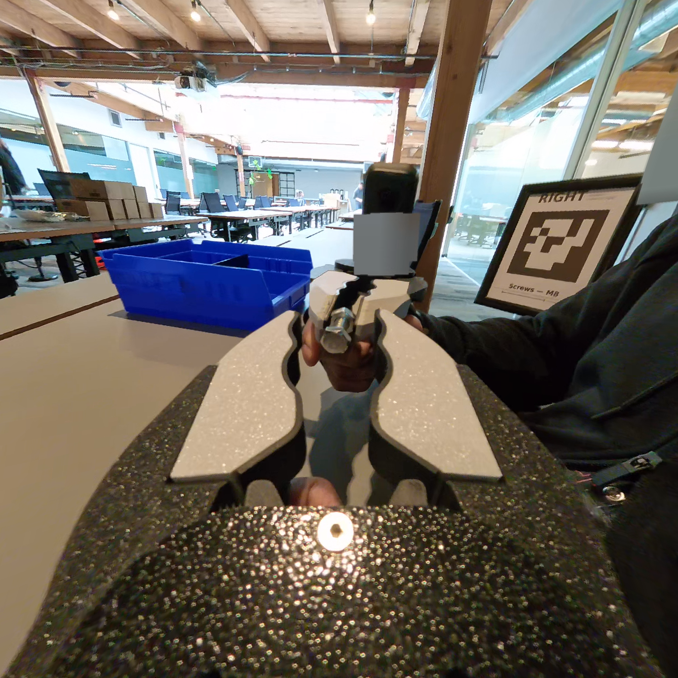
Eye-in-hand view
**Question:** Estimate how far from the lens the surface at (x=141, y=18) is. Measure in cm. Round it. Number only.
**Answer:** 425

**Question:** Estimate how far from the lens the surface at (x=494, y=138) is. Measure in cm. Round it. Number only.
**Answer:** 406

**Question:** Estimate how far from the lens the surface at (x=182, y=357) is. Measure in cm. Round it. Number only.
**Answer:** 37

